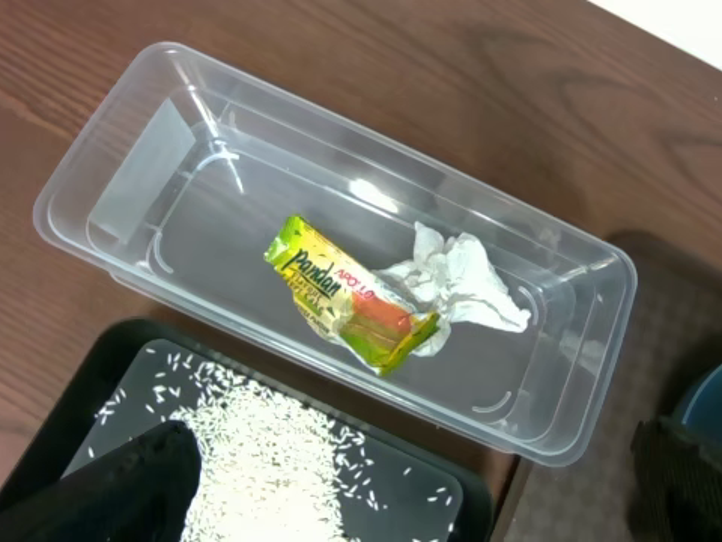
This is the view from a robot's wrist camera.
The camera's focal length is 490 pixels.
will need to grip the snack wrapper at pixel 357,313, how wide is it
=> 0.056 metres
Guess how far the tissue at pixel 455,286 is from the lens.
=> 0.340 metres
